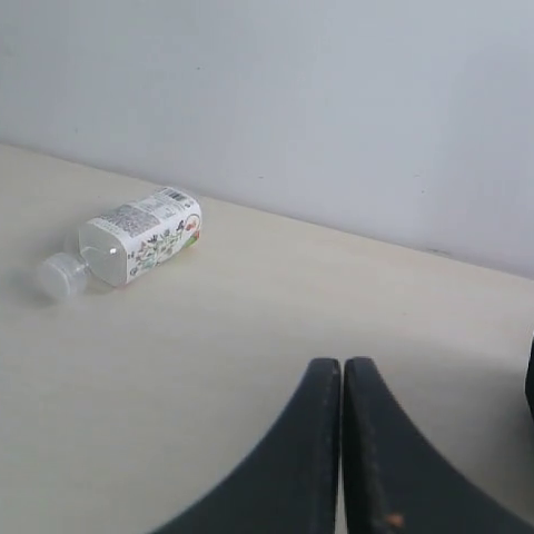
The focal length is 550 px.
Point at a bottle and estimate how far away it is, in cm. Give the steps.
Pixel: (132, 238)
Opposite edges: (40, 286), (199, 206)
Size in pixels = sqrt((199 - 40)**2 + (286 - 206)**2) = 178 px
Real size ~ 17.5 cm
Distance = focal length * real size / size in pixels = 550 * 17.5 / 178 = 54.1 cm
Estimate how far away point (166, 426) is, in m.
0.43
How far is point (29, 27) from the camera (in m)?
0.66
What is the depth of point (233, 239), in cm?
66.5
